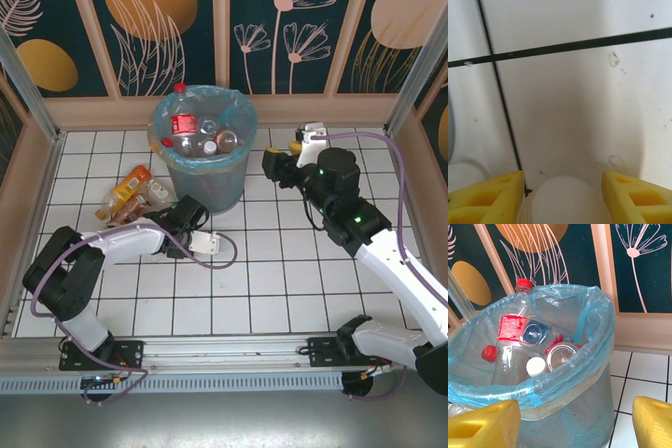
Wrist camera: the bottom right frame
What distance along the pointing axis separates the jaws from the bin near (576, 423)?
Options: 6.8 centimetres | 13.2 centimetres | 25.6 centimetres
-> 13.2 centimetres
